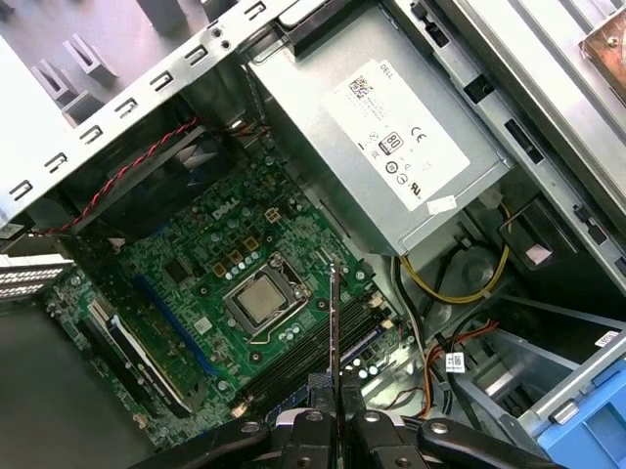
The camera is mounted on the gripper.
The width across the square processor socket at <272, 293> works out to 6.6cm.
In this image, the depth of the green motherboard at <220, 293> is roughly 34.6cm.
